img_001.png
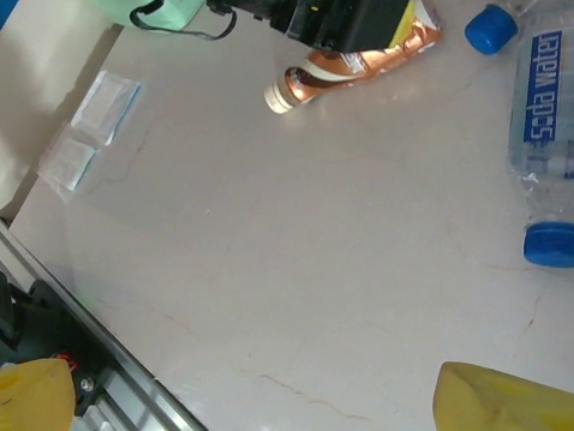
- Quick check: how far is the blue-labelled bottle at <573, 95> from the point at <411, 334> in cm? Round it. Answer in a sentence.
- They're about 18cm apart.
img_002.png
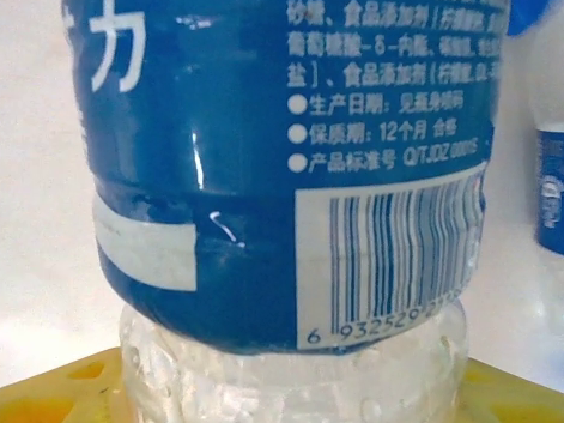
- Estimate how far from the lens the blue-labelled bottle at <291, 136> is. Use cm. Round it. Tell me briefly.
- 5cm, roughly.
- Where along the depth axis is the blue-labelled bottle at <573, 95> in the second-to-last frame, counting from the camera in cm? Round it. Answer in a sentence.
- It's 29cm away.
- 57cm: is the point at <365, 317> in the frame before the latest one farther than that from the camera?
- no
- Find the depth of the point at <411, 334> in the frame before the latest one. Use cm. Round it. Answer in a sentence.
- I'd estimate 34cm.
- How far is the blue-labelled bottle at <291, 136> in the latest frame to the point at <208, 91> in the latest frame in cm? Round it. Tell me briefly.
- Straight line: 1cm.
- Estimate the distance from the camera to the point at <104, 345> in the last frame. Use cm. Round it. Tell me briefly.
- Around 21cm.
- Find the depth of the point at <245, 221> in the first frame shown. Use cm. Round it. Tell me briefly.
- Somewhere near 45cm.
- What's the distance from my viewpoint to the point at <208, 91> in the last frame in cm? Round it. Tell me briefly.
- 5cm or so.
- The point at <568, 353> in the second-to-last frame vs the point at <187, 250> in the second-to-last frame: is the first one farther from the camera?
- no
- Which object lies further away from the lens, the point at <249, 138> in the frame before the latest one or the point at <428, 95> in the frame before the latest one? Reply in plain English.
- The point at <249, 138> in the frame before the latest one, I'd say.
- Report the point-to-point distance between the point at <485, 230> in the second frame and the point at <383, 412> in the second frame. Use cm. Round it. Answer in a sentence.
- The distance is about 15cm.
